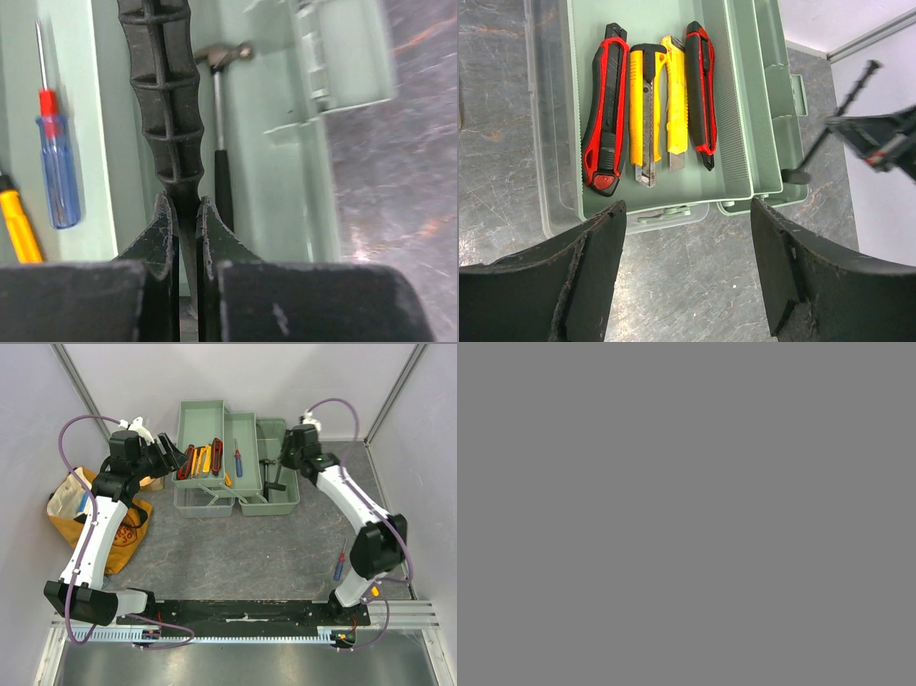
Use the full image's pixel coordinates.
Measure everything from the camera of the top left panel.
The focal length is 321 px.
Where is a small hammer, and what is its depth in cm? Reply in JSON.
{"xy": [223, 180], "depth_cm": 34.6}
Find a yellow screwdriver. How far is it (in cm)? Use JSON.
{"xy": [17, 225], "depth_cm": 28.0}
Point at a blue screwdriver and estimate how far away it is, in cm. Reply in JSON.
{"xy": [57, 176], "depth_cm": 26.7}
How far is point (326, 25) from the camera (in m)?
0.235
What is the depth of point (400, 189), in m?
0.302
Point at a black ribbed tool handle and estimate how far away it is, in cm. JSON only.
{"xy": [161, 74], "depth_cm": 10.1}
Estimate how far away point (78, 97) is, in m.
0.278
